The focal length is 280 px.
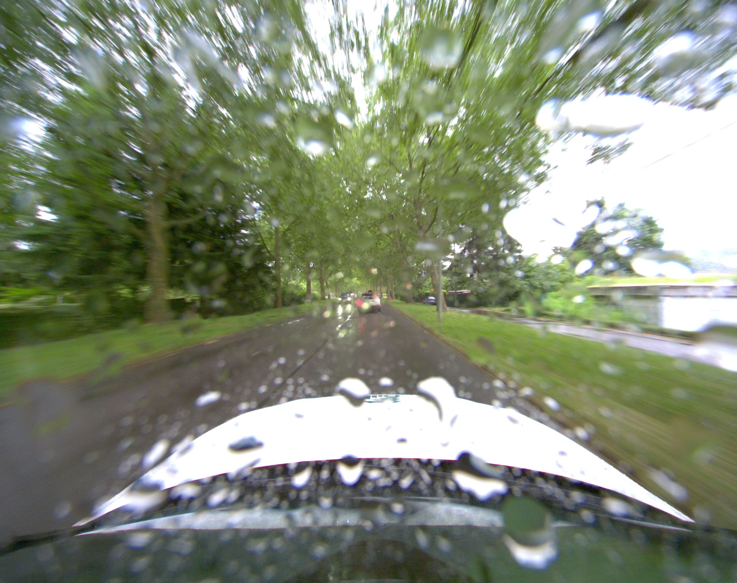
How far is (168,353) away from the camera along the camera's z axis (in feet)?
23.6

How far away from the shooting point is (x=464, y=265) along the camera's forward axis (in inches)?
1131

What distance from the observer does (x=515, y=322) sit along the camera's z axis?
530 inches

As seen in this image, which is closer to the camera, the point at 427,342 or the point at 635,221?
the point at 427,342

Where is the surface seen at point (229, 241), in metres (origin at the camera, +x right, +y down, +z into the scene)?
(-12.62, -4.21, 24.20)

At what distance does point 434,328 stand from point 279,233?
23287 millimetres

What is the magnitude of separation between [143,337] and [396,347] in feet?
26.0

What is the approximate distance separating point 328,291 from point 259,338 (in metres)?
59.9

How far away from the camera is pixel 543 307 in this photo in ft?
67.3

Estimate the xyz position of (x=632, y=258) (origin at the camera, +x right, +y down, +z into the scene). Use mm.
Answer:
(32157, -3816, 34266)

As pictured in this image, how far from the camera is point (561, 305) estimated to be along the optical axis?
62.9ft

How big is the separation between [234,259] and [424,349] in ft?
72.3

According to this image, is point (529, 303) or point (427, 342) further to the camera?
point (529, 303)

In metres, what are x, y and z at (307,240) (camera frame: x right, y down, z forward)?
(-6.47, -4.68, 26.82)

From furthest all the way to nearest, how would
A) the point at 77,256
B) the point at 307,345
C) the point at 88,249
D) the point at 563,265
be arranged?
the point at 563,265 > the point at 77,256 > the point at 88,249 > the point at 307,345

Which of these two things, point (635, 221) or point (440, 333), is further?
point (635, 221)

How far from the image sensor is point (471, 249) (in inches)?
1159

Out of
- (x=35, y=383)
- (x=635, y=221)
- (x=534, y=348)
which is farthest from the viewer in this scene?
(x=635, y=221)

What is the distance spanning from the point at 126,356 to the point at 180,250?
591 inches

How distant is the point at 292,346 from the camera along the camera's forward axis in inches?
319

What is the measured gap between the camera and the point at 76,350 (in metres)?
7.09

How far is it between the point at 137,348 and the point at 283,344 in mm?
3738

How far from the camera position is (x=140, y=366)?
633 cm
